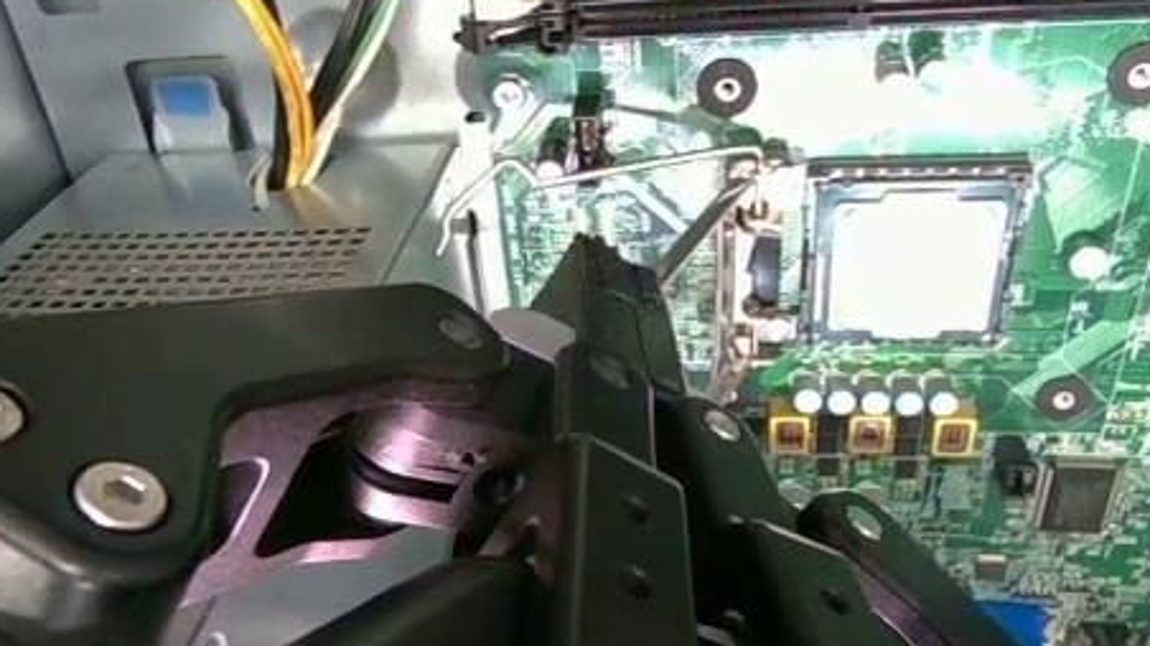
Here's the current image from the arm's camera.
Planning a pinch grasp on the cpu: how wide is it?
=> 0.04 metres
Let me know the depth of the cpu.
=> 0.21 metres
